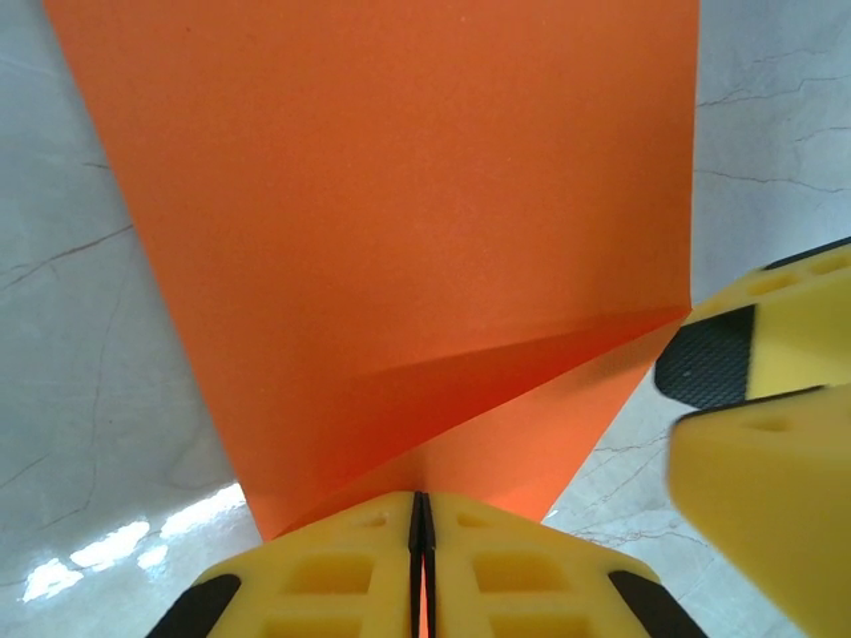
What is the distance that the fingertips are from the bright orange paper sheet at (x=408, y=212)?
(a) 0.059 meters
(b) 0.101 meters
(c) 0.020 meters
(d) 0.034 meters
a
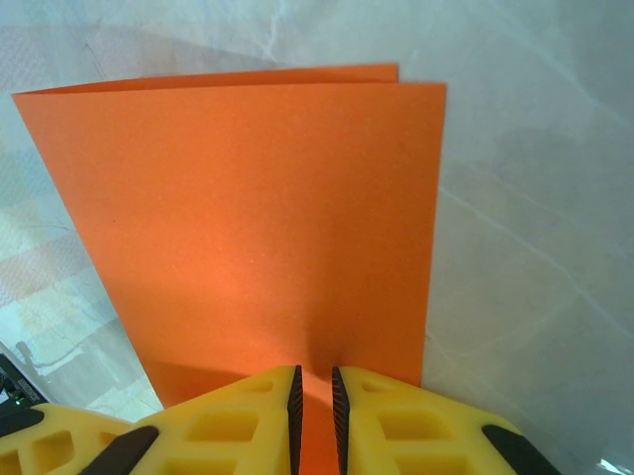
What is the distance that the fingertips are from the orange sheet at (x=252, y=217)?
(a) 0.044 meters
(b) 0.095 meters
a
